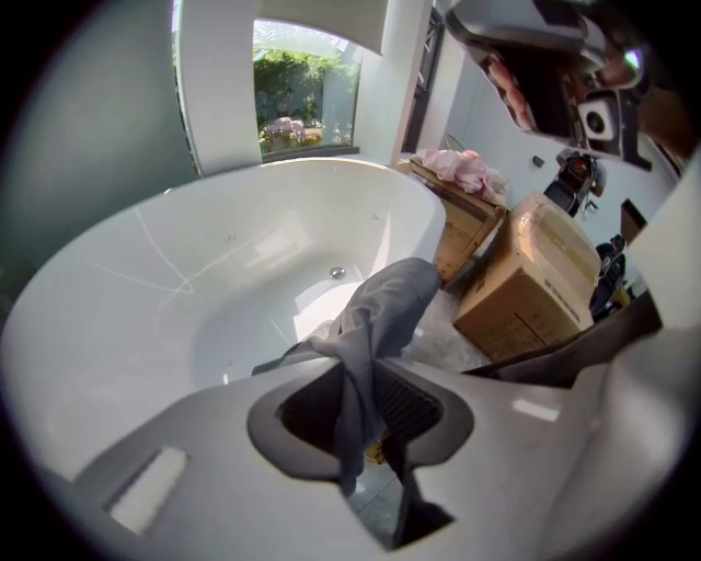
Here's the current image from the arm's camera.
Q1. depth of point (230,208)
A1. 43.4 centimeters

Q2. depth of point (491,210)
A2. 45.4 centimeters

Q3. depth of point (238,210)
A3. 45.8 centimeters

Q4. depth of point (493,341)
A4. 51.7 centimeters

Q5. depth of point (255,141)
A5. 39.8 centimeters

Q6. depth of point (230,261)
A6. 51.7 centimeters

